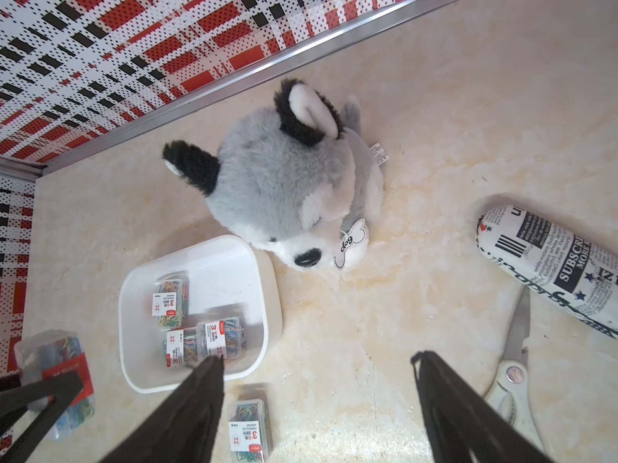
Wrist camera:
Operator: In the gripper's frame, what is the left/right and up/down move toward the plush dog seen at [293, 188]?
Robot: 0.7 in left / 1.4 in up.
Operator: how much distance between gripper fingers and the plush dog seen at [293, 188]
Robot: 3.9 in.
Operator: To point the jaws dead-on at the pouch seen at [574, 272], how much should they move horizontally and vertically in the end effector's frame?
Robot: 9.3 in right / 2.1 in down.
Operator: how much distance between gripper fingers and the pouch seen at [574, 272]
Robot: 10.9 in.
